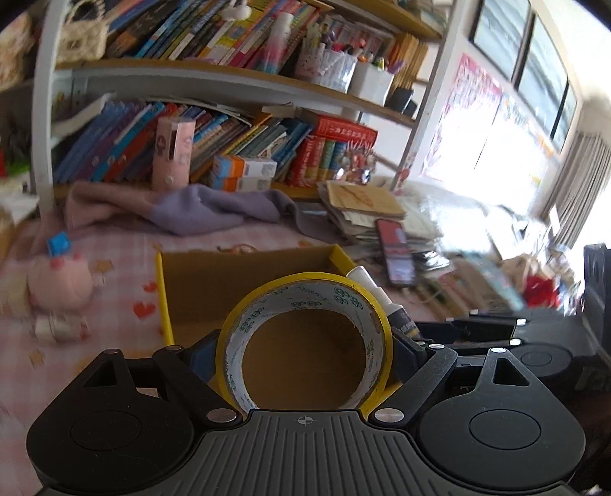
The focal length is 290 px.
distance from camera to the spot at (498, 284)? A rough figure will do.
Around 503 millimetres
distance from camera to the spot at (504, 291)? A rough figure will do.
Around 490 millimetres
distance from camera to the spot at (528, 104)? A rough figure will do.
Around 1292 millimetres
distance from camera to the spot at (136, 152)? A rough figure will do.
Around 525 millimetres
